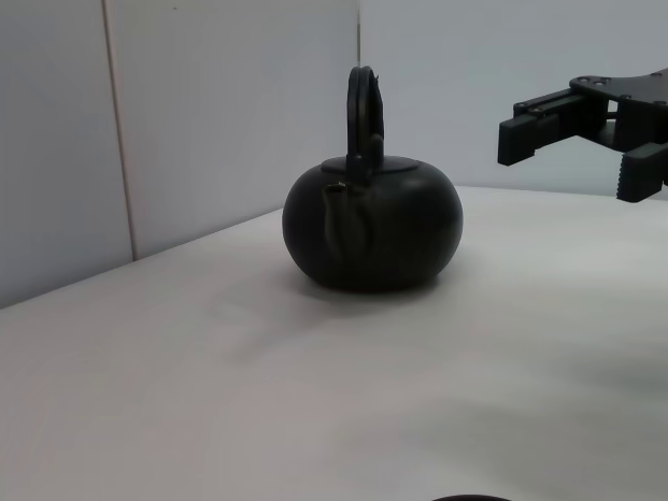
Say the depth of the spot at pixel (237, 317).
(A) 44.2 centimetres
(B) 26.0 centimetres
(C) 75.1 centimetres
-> (A) 44.2 centimetres
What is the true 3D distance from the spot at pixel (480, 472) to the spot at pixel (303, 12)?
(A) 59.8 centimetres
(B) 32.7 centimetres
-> (A) 59.8 centimetres
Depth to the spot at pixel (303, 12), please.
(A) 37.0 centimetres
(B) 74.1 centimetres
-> (B) 74.1 centimetres
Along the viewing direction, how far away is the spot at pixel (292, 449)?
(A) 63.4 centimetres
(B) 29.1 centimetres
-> (B) 29.1 centimetres
